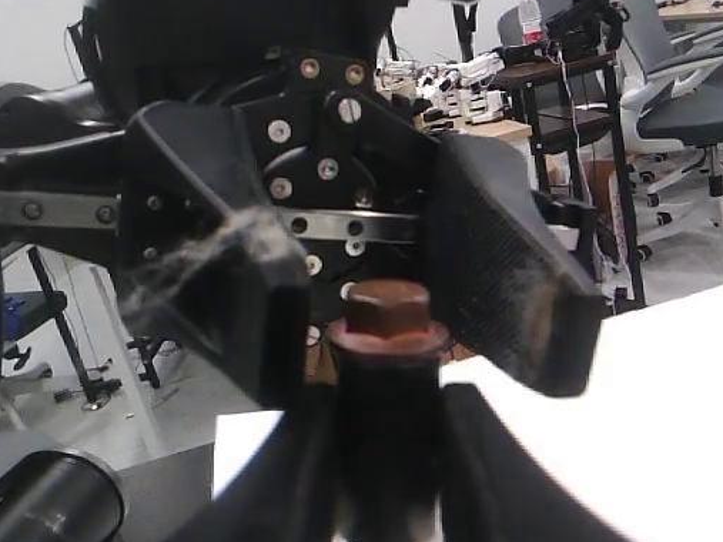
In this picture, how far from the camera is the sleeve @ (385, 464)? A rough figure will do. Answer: 11cm.
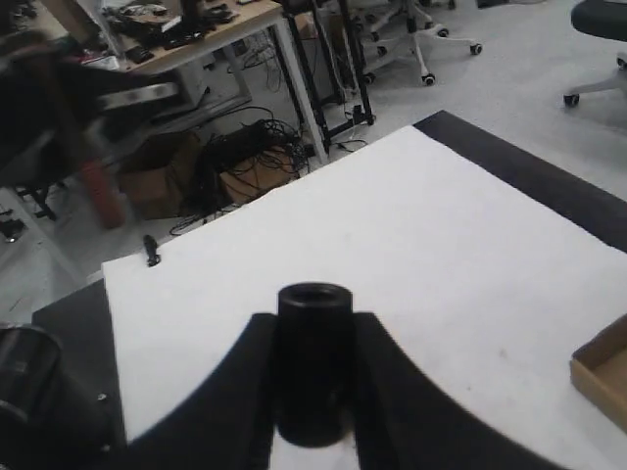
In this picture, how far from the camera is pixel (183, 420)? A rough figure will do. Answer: 7cm.
